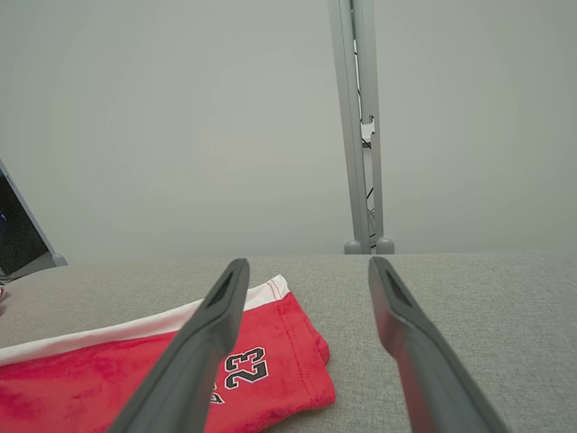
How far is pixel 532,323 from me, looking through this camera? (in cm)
about 22 cm
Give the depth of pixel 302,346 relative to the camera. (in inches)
about 9 in
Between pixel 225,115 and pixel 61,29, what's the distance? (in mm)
about 403 mm
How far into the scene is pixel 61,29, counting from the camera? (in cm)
about 67 cm
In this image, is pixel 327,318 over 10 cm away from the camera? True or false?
true
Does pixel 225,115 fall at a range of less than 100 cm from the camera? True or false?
true
